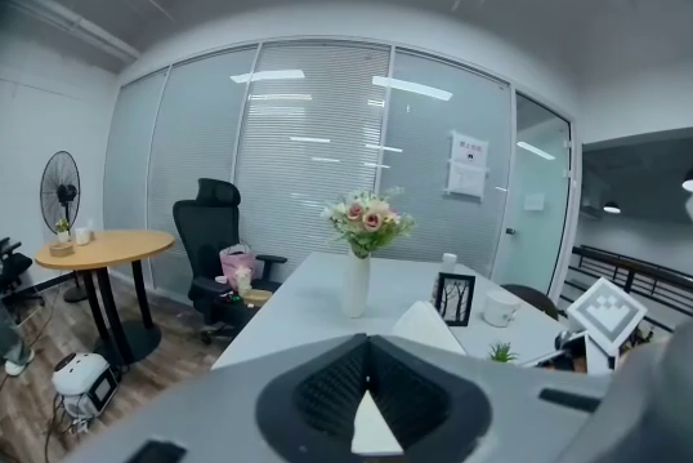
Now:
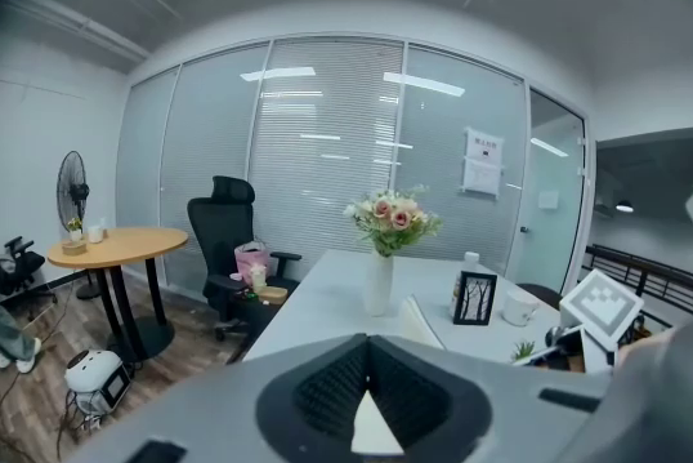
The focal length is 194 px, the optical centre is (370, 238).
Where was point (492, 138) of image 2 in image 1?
[477, 141]
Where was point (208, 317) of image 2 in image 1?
[194, 321]
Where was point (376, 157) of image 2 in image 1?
[364, 161]
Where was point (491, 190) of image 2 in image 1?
[476, 192]
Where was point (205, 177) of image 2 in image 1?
[191, 179]
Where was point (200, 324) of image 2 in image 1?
[186, 327]
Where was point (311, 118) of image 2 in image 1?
[299, 120]
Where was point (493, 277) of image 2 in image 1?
[472, 278]
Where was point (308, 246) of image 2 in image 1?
[294, 249]
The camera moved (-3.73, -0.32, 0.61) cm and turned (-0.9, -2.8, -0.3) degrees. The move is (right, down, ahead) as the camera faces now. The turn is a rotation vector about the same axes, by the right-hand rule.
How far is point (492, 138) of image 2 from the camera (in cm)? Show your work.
In image 1: (477, 141)
Lens distortion: too large to triangulate
Depth by eye ≈ 129.1 cm
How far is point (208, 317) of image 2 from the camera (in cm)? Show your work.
In image 1: (194, 321)
Lens distortion: too large to triangulate
Depth by eye ≈ 130.3 cm
